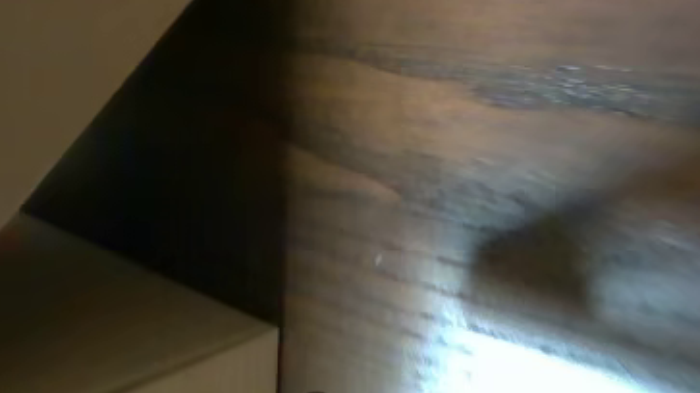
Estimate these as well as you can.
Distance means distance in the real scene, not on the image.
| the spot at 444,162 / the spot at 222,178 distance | 59 millimetres |
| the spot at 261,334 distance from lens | 140 millimetres |
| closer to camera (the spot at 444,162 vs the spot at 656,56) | the spot at 656,56 |
